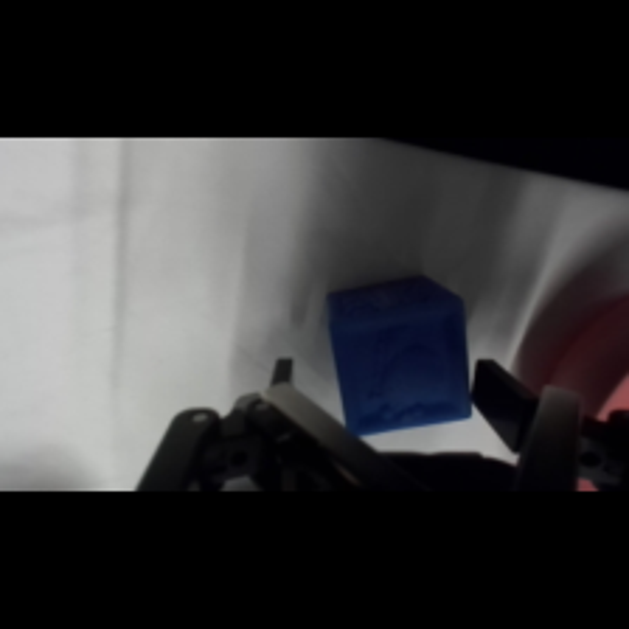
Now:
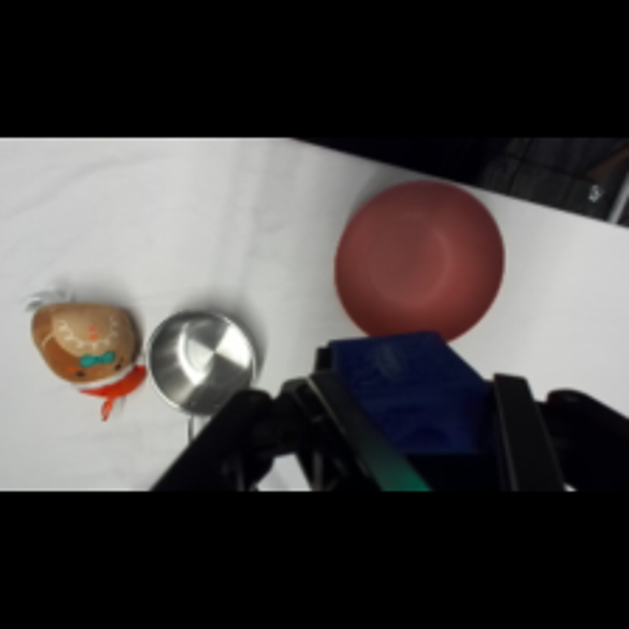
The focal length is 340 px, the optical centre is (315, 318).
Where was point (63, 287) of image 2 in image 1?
out of view
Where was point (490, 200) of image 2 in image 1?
out of view
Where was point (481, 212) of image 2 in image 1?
out of view
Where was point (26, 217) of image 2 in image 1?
out of view
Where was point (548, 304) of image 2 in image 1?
out of view
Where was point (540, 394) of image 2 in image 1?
out of view
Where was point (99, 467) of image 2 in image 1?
out of view
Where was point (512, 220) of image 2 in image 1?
out of view
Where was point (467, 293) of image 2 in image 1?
out of view
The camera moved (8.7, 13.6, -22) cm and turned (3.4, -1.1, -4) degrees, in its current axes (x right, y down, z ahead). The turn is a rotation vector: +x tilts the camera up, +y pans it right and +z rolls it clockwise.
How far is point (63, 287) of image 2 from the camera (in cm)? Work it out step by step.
Match in image 1: out of view, so can't triangulate
Estimated depth ≈ 43.9 cm
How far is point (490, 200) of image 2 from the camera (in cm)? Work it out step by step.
Match in image 1: out of view, so can't triangulate
Estimated depth ≈ 39.4 cm
